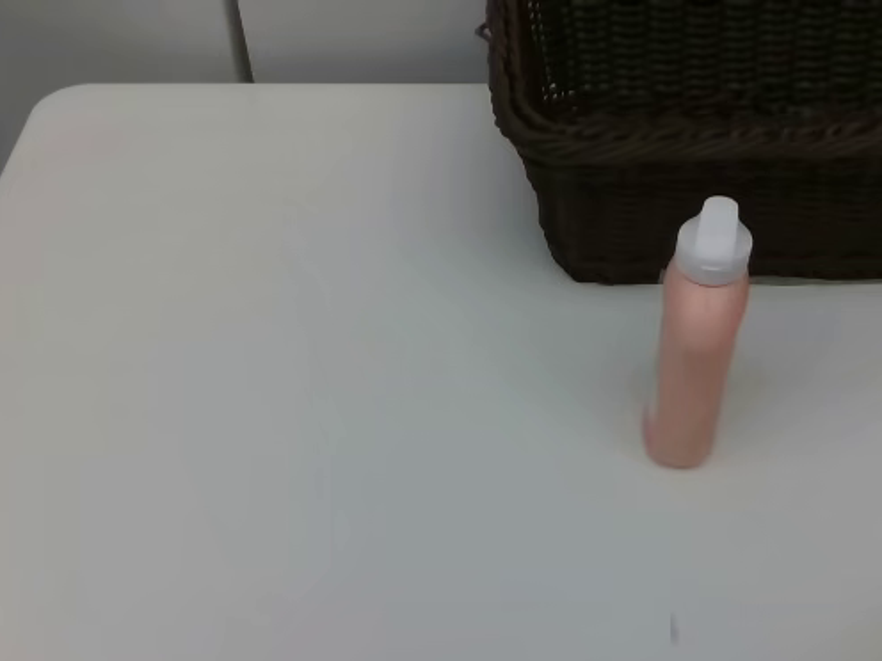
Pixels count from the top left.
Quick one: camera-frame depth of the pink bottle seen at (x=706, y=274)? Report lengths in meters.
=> Its depth is about 0.392 m.
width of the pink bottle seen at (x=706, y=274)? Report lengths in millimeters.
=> Somewhere near 27 mm.
